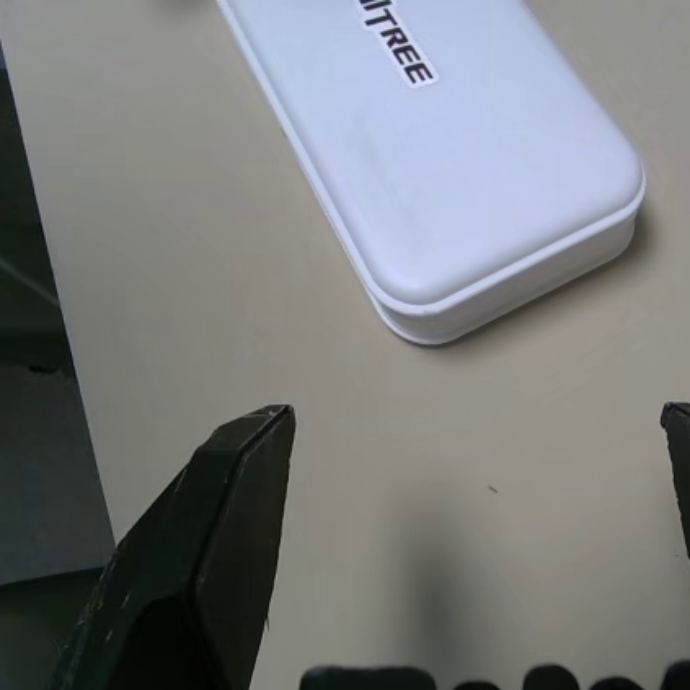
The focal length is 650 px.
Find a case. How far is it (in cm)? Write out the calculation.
Location: (455, 147)
Endpoints: (310, 184), (561, 55)
Size in pixels = √((561 − 310)² + (184 − 55)²) = 282 px
Real size ≈ 8.5 cm
Depth = focal length × real size ÷ size in pixels = 650 × 8.5 ÷ 282 = 19.6 cm
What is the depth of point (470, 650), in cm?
16.7
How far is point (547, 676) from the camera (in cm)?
6.2
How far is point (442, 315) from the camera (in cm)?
18.1
